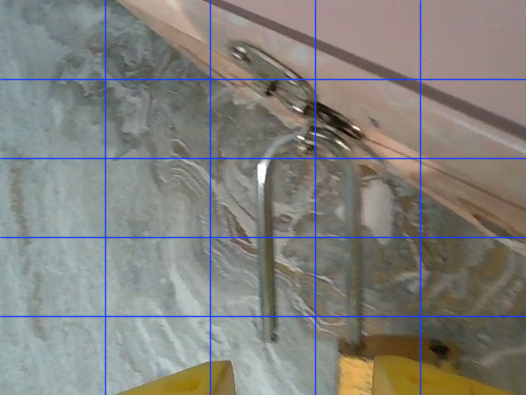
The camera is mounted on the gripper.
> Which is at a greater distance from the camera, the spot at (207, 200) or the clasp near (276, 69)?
spot at (207, 200)
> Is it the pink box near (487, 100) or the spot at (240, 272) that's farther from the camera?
spot at (240, 272)
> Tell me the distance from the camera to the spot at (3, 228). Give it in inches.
10.4
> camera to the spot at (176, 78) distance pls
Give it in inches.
8.8
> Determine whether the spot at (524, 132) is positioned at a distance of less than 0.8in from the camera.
no
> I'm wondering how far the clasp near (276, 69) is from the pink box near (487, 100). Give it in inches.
1.6
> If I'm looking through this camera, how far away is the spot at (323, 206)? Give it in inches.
6.3
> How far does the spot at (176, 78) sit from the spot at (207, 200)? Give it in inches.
2.7
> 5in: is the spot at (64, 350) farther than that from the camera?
yes
